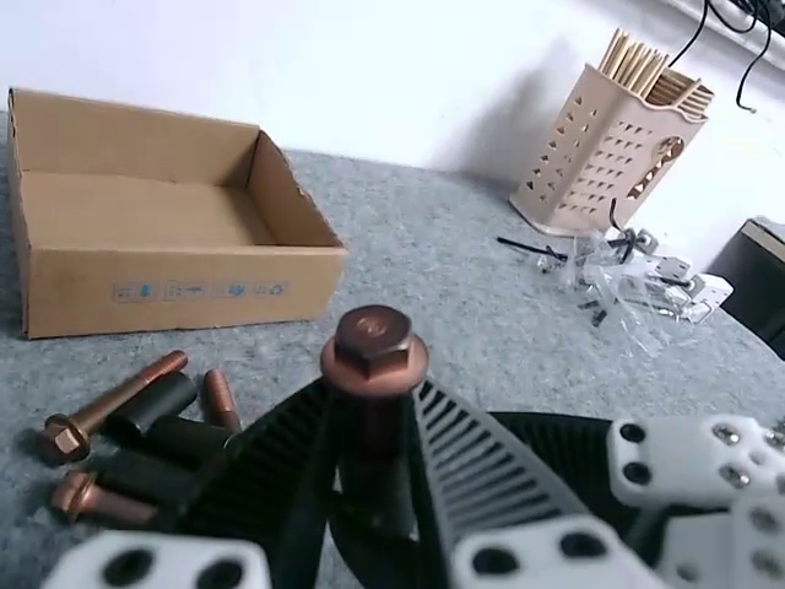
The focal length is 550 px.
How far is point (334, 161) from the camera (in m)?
0.527
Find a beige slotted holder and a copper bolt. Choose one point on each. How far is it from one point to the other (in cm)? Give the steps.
Beige slotted holder: pixel (615, 144), depth: about 54.0 cm
Copper bolt: pixel (66, 435), depth: about 20.6 cm
Offset across the image: about 39.1 cm
Depth offset = 54.0 - 20.6 = 33.4 cm
Total distance = sqrt(offset across the image^2 + depth offset^2) = sqrt(39.1^2 + 33.4^2) = 51.4 cm
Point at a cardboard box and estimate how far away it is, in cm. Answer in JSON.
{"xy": [160, 220], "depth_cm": 34.6}
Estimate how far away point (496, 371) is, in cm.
36.4
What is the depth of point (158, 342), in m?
0.276
